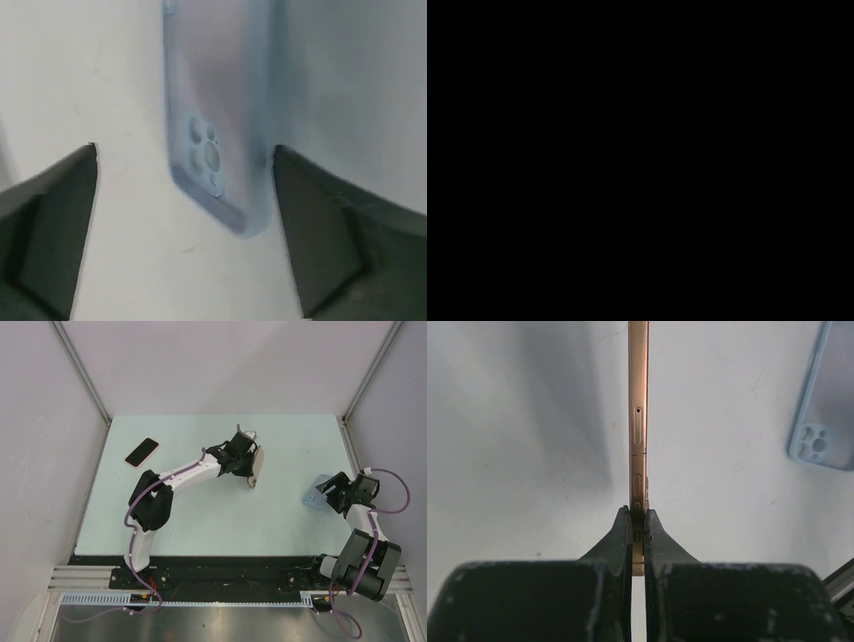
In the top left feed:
Q: find the forward offset of the phone case seen at (222, 69) from the fingertips along the tool axis
A: 4.4 centimetres
Q: Checking alignment with the phone case seen at (222, 69): does the arm go left or right?
A: Right
